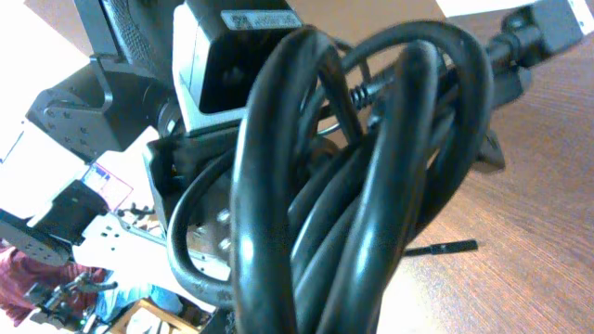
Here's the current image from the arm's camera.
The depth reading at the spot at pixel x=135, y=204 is 225.2cm.
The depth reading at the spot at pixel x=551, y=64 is 49.6cm.
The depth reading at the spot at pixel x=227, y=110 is 14.0cm.
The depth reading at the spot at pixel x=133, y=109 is 21.5cm.
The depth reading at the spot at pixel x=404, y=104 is 6.5cm.
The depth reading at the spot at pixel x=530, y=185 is 38.9cm.
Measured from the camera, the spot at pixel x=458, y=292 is 36.5cm away.
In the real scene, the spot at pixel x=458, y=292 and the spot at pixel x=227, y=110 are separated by 36.9cm, point to point.
